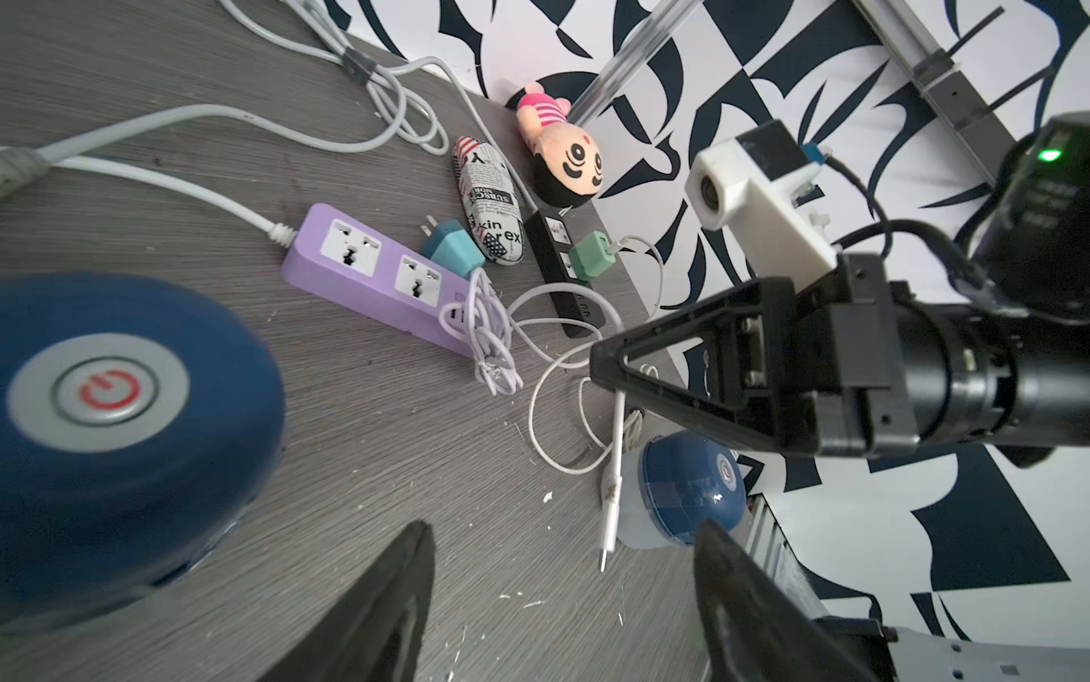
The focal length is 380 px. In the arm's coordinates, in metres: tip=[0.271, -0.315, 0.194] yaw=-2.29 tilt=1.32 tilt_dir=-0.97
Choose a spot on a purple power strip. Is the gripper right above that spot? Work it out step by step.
Purple power strip: at (346, 263)
Where the gripper would land: (311, 623)
Gap right in the image ≈ -0.061 m, ignoring height (the point only appears right of the landing spot because of the viewpoint)
Gap up in the image ≈ 0.178 m
Image right, in the arm's axes = (cos(yaw), sin(yaw)) = (cos(-2.29), sin(-2.29)) = (-0.659, -0.752)
Image up, in the arm's axes = (-sin(yaw), cos(yaw)) = (0.752, -0.659)
Move = gap right · image right + gap up · image up = -0.061 · (-0.659, -0.752) + 0.178 · (0.752, -0.659) = (0.174, -0.071) m
Target = tip + move = (0.271, -0.315) + (0.174, -0.071) = (0.445, -0.386) m
Distance to move = √(0.174² + (-0.071)²) = 0.188 m
Lined up (within 0.02 m)? 0.188 ≥ 0.02, so no
